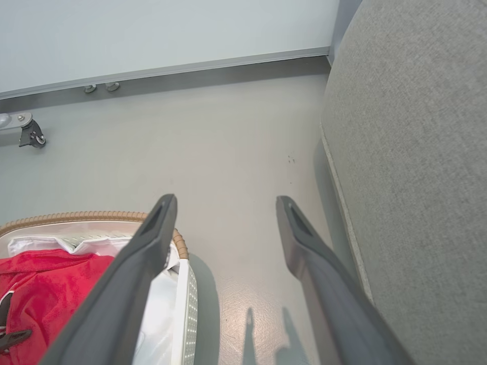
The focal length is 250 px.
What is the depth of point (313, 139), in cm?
50.6
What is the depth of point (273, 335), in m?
0.340
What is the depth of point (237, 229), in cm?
42.9
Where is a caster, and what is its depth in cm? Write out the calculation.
Pixel: (29, 135)
Edges: (32, 146), (33, 120)
Apparent size = √((33 - 32)² + (146 - 120)²) = 26 px
Actual size ≈ 6.4 cm
Distance from the camera = focal length · actual size / apparent size = 250 · 6.4 / 26 = 61.5 cm
